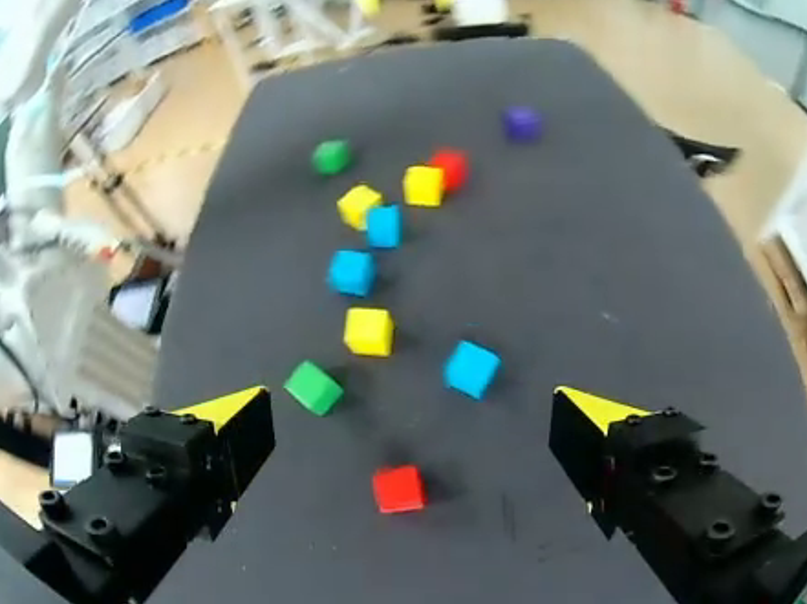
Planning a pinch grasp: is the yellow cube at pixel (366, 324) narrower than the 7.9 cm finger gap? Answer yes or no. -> Yes
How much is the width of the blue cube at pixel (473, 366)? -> 3.6 cm
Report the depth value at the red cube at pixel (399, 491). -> 23.1 cm
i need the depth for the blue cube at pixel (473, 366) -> 28.3 cm
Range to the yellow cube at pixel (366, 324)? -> 31.2 cm
